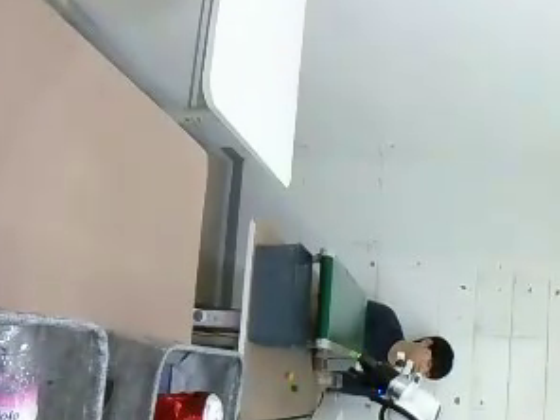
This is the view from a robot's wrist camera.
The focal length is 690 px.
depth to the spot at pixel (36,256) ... 0.67 m
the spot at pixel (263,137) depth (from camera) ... 1.44 m
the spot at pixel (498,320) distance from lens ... 3.08 m
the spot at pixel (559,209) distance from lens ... 3.16 m
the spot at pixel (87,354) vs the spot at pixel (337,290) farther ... the spot at pixel (337,290)
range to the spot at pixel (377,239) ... 3.37 m
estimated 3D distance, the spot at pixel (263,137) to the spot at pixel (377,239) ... 2.02 m
